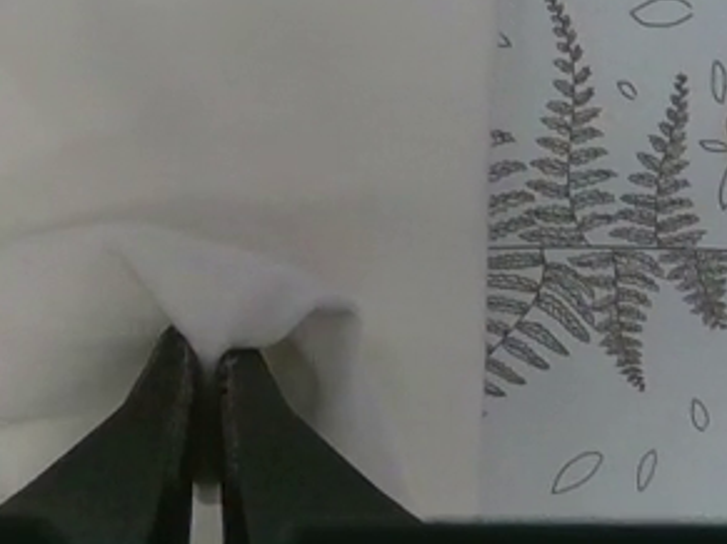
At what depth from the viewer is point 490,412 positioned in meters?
0.206

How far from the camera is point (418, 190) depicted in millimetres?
192

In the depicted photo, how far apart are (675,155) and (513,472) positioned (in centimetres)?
7.1

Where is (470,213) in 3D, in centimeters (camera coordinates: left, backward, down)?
(-2.0, -19.4, -1.1)

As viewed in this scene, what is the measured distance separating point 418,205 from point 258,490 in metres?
0.113

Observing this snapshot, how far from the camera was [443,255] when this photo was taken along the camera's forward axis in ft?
0.642

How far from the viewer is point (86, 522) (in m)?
0.076

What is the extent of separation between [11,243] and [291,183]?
55 mm

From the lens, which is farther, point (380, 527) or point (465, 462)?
point (465, 462)

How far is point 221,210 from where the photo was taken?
191 mm

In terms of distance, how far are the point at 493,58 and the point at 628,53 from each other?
25mm

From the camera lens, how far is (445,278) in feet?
0.646

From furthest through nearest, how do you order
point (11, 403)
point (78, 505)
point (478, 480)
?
point (478, 480), point (11, 403), point (78, 505)

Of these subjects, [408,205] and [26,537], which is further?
[408,205]

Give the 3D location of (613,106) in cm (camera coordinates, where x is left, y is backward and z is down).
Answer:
(-4.6, -19.2, -3.1)

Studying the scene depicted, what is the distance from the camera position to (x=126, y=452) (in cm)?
9.4

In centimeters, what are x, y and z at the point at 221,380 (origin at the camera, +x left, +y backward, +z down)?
(1.8, -12.3, 1.4)

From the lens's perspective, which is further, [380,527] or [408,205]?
[408,205]

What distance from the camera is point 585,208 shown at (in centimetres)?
19.6

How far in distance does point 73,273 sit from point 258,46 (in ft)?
0.183

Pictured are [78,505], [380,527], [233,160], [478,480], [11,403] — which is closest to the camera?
[380,527]

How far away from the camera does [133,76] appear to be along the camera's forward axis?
18.5cm
